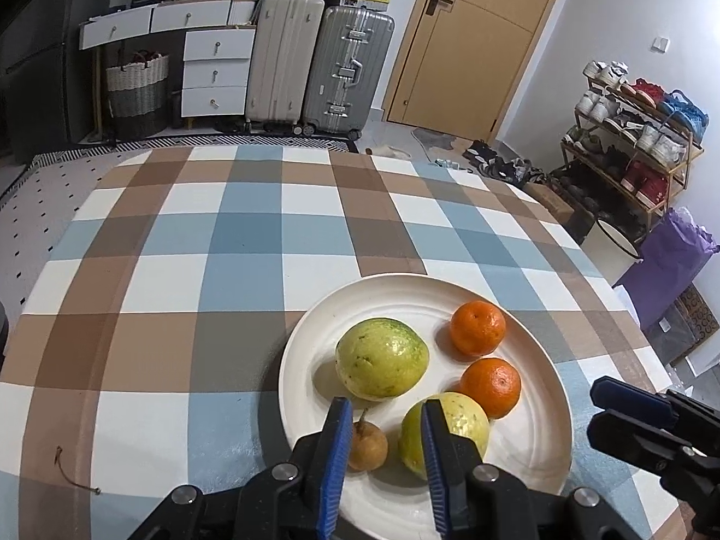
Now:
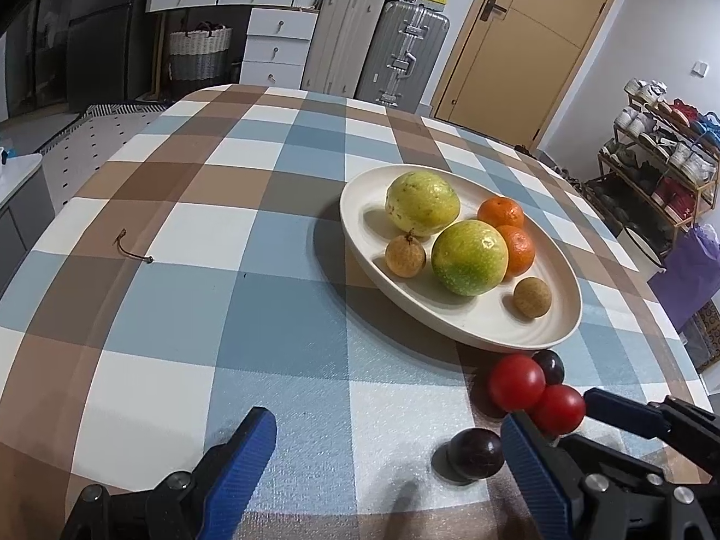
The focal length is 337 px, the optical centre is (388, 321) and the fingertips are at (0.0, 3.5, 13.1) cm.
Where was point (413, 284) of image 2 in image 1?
[377, 473]
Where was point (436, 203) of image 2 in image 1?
[398, 377]
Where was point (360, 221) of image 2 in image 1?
[309, 389]
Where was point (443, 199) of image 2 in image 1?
[407, 367]
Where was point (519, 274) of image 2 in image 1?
[502, 416]
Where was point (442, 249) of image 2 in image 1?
[410, 456]
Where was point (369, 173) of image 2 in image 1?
[315, 312]
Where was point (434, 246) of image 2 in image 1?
[400, 438]
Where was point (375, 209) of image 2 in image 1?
[325, 361]
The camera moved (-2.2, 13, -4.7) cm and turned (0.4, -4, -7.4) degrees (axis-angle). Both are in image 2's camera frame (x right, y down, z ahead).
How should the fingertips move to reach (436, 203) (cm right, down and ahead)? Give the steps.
Same point in image 1: (398, 377)
Lens distortion: small
Corrected for the turn = (398, 377) rotated by (-0.4, 4, 7.4) degrees = (414, 382)
Parallax in y = 382 − 203 = 179 px
Pixels from centre = 382 − 321 = 61 px
Depth = (focal length × move down − pixels from centre × move ahead) ÷ parallax = (337 × 13 − 61 × (-4.7)) ÷ 179 = (4381 − (-286.7)) ÷ 179 = 4667.7 ÷ 179 = 26.1 cm
Right of the camera ≈ 3.9 cm
Down from the camera ≈ -9.6 cm
From the fingertips = (right, down, depth) − fingertips = (3.9, -9.6, 26.1) − (0.0, 3.5, 13.1) = (3.9, -13.1, 13.0) cm
Between the fingers? no
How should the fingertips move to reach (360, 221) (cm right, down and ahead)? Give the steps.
Same point in image 1: (309, 389)
Lens distortion: small
Corrected for the turn = (309, 389) rotated by (-0.4, 4, 7.4) degrees = (325, 381)
Parallax in y = 381 − 221 = 160 px
Pixels from centre = 381 − 321 = 60 px
Depth = (focal length × move down − pixels from centre × move ahead) ÷ parallax = (337 × 13 − 60 × (-4.7)) ÷ 160 = (4381 − (-282)) ÷ 160 = 4663 ÷ 160 = 29.1 cm
Right of the camera ≈ -2.4 cm
Down from the camera ≈ -9.0 cm
From the fingertips = (right, down, depth) − fingertips = (-2.4, -9.0, 29.1) − (0.0, 3.5, 13.1) = (-2.4, -12.5, 16.0) cm
Between the fingers? no
